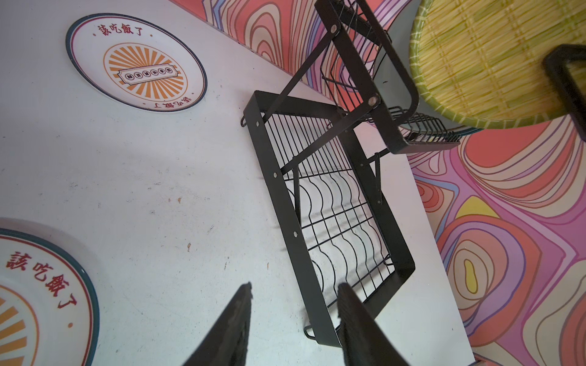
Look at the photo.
<question>Does a rightward nudge carry the orange sunburst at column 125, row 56 toward the centre or away from the centre of the image?</question>
<answer>toward the centre</answer>
<question>Would turning the camera right swing it toward or away from the orange sunburst?</question>
<answer>away from</answer>
